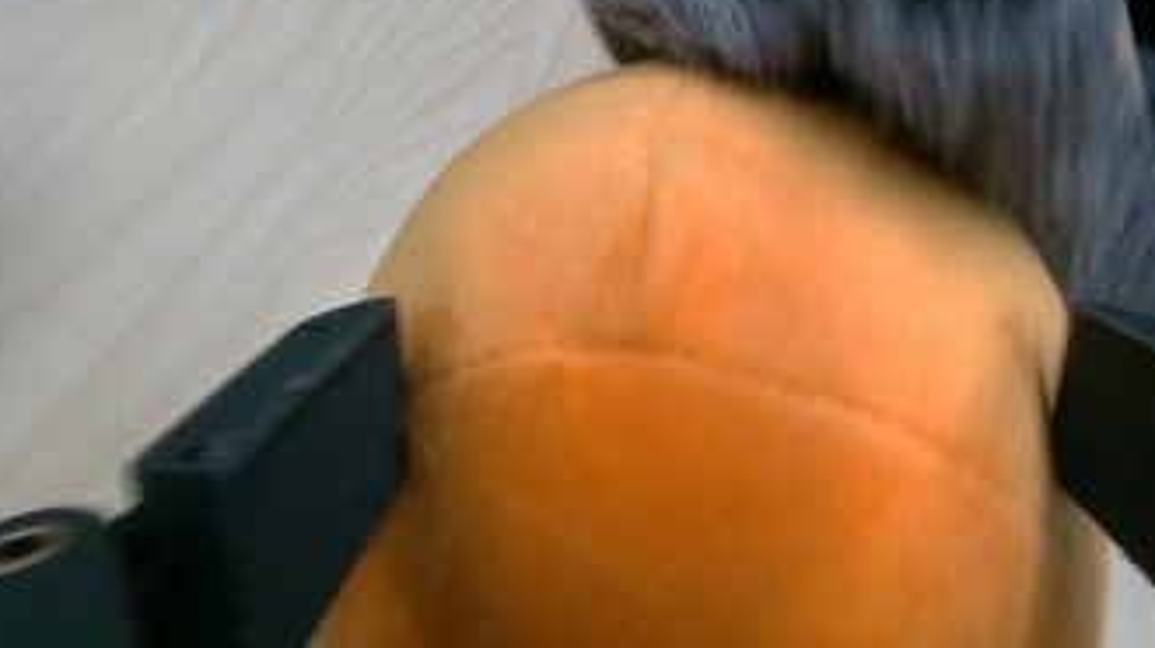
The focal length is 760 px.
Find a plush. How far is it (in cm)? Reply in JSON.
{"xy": [736, 509], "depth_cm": 8.1}
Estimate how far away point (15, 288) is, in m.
0.21
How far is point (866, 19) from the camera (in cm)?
10.7
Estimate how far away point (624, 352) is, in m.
0.08
